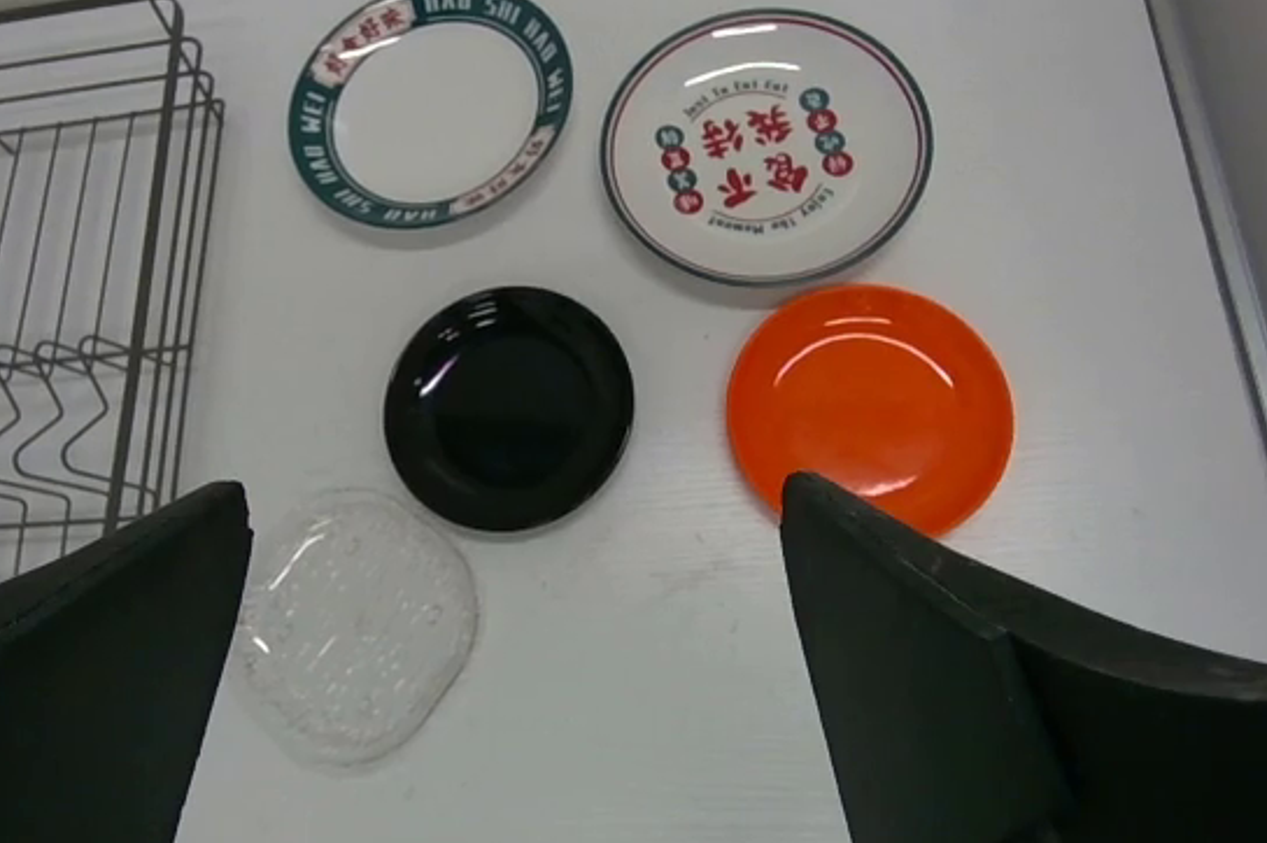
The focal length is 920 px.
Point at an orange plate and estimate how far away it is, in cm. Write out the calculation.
Pixel: (862, 387)
Endpoints: (732, 381), (1013, 427)
Size in the image = √((1013 - 732)² + (427 - 381)²) = 285 px
Actual size ≈ 15.1 cm
Distance from the camera = focal length × actual size / size in the image = 920 × 15.1 / 285 = 48.7 cm
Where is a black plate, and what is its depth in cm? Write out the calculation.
Pixel: (511, 392)
Endpoints: (385, 408), (632, 408)
Size in the image = 632 - 385 = 247 px
Actual size ≈ 14.9 cm
Distance from the camera = focal length × actual size / size in the image = 920 × 14.9 / 247 = 55.5 cm
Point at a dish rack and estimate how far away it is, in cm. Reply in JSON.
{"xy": [5, 208], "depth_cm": 67.8}
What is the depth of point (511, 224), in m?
0.600
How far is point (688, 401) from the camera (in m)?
0.540
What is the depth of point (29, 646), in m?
0.086
